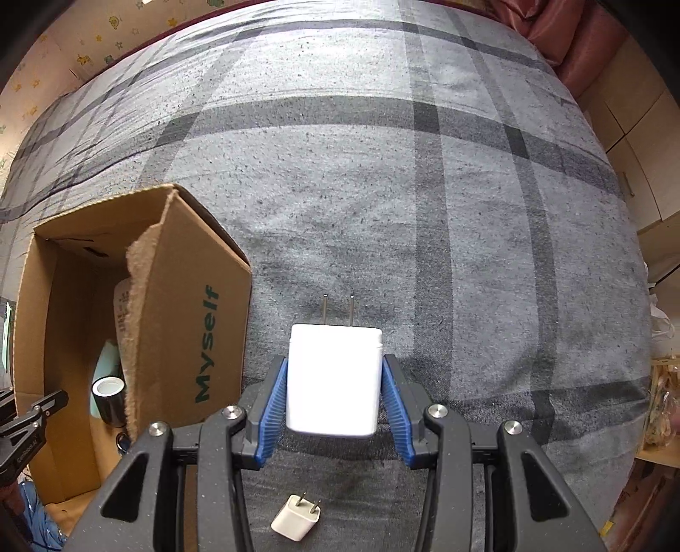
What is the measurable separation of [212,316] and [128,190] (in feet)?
0.842

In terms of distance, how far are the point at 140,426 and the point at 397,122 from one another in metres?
0.308

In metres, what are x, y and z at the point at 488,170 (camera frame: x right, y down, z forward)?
(0.151, -0.123, 0.206)

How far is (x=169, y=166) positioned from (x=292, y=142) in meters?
0.149

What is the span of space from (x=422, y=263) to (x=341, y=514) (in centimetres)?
21.2

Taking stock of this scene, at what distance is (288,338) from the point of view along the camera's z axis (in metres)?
0.188

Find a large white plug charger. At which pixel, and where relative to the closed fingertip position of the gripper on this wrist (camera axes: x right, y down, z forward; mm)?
(334, 378), offset (-2, -3, -27)

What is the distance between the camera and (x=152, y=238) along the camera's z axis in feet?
0.280

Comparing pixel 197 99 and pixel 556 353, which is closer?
pixel 556 353

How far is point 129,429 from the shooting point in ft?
0.229

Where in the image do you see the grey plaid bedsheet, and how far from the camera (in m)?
[425, 170], 0.209 m

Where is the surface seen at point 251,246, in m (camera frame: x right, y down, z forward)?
(-0.068, -0.040, 0.204)

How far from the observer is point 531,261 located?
18.5 cm

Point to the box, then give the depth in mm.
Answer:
(187, 323), 113 mm

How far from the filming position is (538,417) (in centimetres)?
15.5

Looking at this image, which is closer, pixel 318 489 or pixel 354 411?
pixel 354 411

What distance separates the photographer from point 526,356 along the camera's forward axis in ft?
0.553

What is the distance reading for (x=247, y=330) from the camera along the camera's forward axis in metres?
0.192

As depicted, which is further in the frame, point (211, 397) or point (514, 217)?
point (514, 217)

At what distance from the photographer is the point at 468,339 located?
0.177 m

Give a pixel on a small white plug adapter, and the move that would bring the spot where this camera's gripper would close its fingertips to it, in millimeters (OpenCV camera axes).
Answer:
[296,517], offset (-30, 128, 12)
